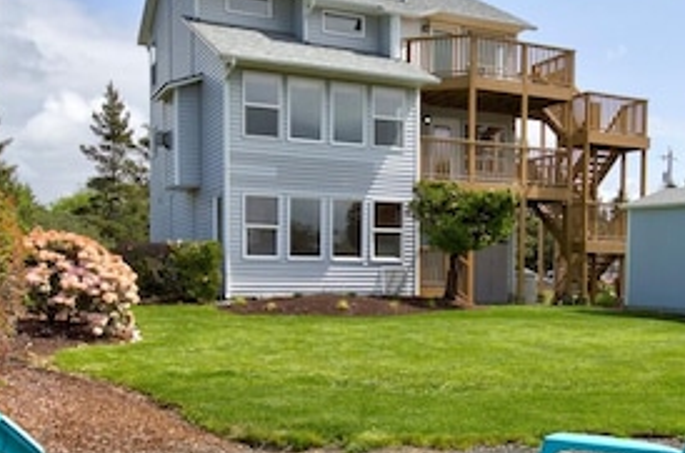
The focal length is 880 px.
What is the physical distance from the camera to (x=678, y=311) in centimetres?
2051

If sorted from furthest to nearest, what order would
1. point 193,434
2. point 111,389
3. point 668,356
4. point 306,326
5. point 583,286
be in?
point 583,286, point 306,326, point 668,356, point 111,389, point 193,434

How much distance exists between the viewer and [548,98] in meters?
25.6

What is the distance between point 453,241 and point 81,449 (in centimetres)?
1528

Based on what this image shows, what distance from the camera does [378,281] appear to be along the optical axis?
22.8 m

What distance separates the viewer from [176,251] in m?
20.4

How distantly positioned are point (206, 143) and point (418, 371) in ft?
46.5

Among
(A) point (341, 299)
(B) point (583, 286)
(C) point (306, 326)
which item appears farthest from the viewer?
(B) point (583, 286)

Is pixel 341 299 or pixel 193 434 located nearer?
pixel 193 434

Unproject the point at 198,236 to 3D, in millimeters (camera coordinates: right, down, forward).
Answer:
(-3618, 316, 23441)

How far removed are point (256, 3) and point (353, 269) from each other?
7.65 meters

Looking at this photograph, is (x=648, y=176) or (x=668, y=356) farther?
(x=648, y=176)

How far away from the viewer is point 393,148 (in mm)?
23486

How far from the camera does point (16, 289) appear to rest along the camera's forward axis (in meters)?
8.81

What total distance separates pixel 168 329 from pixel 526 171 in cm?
1346

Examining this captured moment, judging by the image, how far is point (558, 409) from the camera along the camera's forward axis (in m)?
7.54

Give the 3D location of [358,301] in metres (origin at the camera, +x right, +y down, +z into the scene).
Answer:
(0.41, 1.78, 20.87)

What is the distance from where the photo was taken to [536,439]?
6308 millimetres

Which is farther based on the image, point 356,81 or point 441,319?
point 356,81

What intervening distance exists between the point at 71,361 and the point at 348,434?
18.0 feet

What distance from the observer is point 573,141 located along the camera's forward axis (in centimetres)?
2586

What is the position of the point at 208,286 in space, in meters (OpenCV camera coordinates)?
(-2.95, 1.39, 20.31)

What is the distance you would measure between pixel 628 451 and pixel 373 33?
74.1 ft
